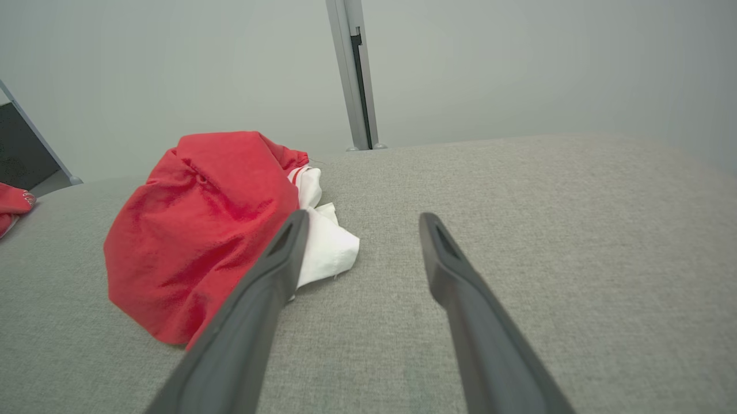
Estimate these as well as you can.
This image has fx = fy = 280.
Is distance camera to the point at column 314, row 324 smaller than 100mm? No.
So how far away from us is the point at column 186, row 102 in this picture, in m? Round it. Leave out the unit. 0.70
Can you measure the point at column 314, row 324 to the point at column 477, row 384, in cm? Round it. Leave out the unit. 14
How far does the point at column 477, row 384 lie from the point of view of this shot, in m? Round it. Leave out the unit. 0.06
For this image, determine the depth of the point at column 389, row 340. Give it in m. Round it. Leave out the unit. 0.17
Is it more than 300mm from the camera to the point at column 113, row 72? Yes.
